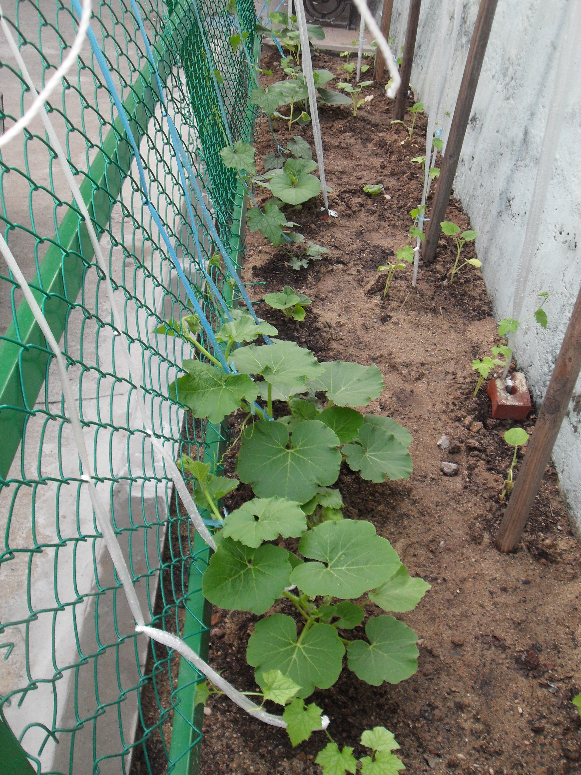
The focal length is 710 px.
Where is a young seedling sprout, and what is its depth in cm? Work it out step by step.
Position in the image: (515, 324)
Opposite edges: (503, 376), (547, 293)
Apparent span = sqrt((547 - 503)**2 + (376 - 293)**2) = 94 px
True span ~ 21.6 cm
Distance from the camera = focal length * true span / apparent span = 710 * 21.6 / 94 = 163.1 cm
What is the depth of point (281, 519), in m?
1.213
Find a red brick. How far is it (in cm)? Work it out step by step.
Position in the image: (509, 400)
Opposite edges: (512, 374), (513, 419)
Apparent span = sqrt((513 - 512)**2 + (419 - 374)**2) = 45 px
True span ~ 10.7 cm
Distance from the camera = focal length * true span / apparent span = 710 * 10.7 / 45 = 168.8 cm
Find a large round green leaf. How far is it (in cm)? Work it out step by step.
Position in the image: (344, 559)
Opposite edges: (293, 570), (395, 552)
Apparent span = sqrt((395 - 293)**2 + (570 - 552)**2) = 104 px
True span ~ 17.6 cm
Distance from the camera = focal length * true span / apparent span = 710 * 17.6 / 104 = 120.2 cm
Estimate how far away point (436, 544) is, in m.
1.465
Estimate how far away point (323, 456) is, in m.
1.369
